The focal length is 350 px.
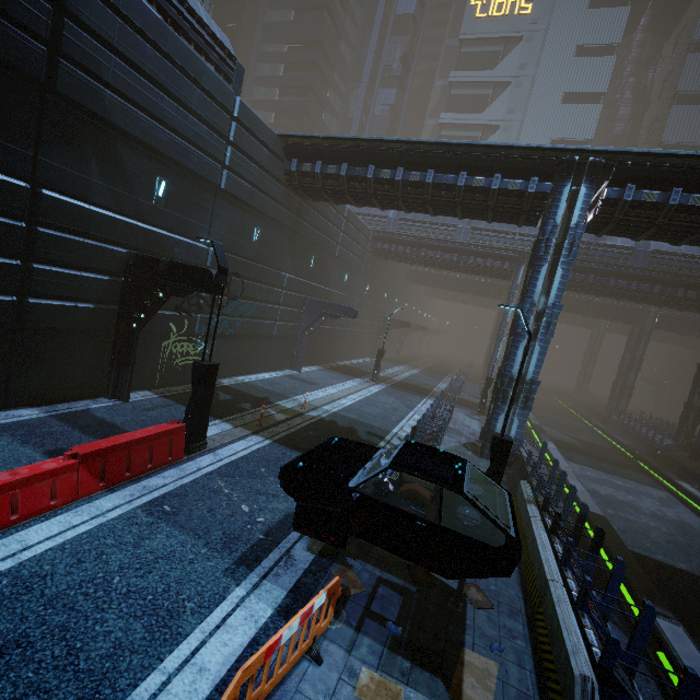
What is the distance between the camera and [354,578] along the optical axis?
6.32m

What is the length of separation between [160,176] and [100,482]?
32.6ft

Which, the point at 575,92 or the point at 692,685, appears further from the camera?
the point at 575,92

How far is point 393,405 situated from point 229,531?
1408 centimetres

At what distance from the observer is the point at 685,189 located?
39.5ft

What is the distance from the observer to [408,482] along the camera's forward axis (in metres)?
7.41

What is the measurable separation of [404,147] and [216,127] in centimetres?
757

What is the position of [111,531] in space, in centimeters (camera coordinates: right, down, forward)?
(-419, 317, 614)

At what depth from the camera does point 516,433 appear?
13.9 m

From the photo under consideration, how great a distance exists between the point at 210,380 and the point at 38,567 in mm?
4869

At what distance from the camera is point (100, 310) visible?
10.9 m

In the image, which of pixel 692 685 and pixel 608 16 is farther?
pixel 608 16

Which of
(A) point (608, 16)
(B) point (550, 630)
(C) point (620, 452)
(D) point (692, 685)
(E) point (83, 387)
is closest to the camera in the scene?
(D) point (692, 685)

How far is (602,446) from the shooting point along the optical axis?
26828 mm

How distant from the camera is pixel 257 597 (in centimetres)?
548

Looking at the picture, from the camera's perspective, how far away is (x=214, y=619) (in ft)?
16.3

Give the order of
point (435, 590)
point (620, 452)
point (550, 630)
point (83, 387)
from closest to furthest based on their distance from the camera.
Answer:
point (550, 630) < point (435, 590) < point (83, 387) < point (620, 452)

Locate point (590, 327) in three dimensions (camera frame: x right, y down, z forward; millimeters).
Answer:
(35476, -3313, 51719)

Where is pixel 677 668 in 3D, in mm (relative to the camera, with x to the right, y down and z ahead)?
(6146, 5982, 6566)

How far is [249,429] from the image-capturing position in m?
11.9

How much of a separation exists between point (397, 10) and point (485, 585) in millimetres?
68733

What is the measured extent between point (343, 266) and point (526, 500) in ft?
71.2

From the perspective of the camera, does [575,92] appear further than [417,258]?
Yes
